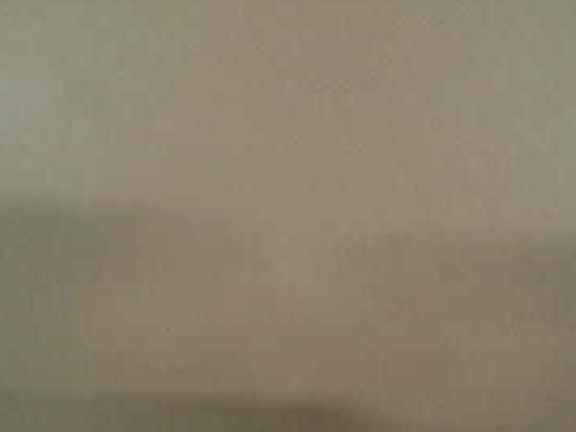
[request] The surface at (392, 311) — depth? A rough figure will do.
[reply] 8 inches
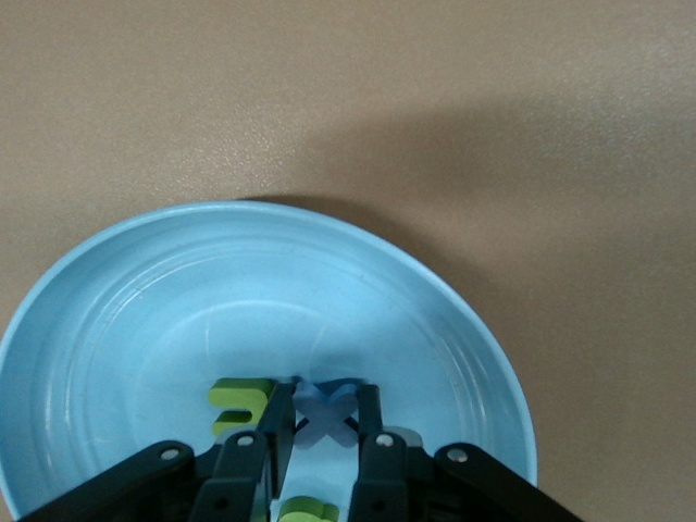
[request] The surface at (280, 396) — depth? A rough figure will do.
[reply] 6 inches
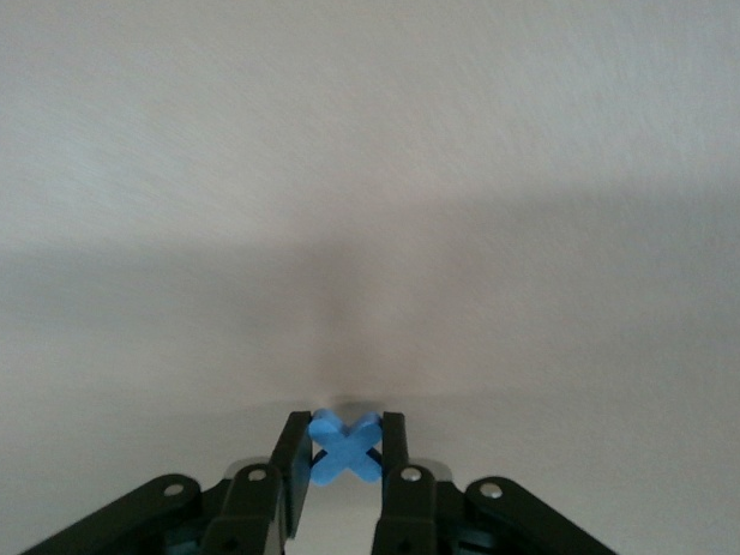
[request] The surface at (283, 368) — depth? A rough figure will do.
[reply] 7 inches
